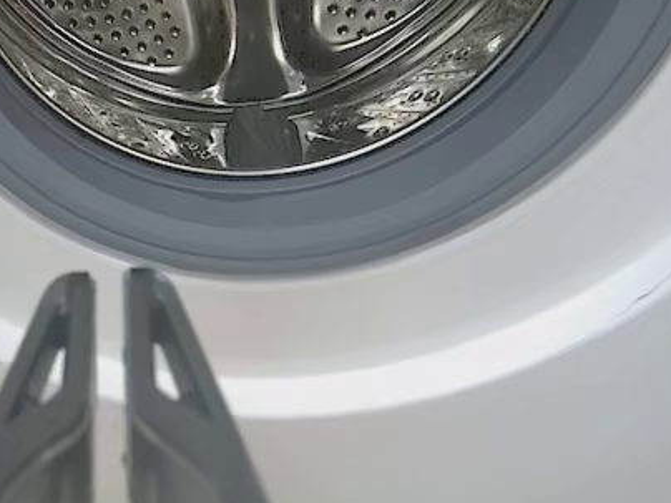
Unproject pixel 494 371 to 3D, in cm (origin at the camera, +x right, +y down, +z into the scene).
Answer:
(7.7, 6.1, 44.6)

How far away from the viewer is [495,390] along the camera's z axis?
1.478 ft

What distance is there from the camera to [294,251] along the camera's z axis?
0.410 metres

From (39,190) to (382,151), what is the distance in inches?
7.30

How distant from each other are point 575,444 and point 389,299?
0.444 ft

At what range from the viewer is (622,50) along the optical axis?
37.2cm

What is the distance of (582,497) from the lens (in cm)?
51.1

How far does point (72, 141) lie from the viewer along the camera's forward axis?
1.358ft

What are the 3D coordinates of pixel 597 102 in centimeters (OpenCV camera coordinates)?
(10.8, -6.4, 38.3)

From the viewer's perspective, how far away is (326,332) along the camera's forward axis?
444 mm

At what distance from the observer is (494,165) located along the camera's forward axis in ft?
1.299

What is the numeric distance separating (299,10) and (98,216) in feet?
1.379

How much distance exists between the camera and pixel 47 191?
1.232 ft

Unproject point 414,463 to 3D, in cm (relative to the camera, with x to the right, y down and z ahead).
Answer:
(4.2, 11.9, 48.0)

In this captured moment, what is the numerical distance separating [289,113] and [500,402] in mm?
393

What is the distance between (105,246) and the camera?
0.394 meters
